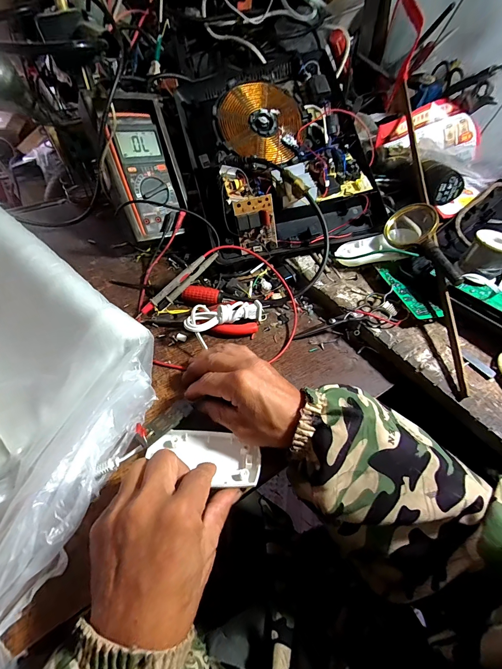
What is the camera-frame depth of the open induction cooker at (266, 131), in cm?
49.2
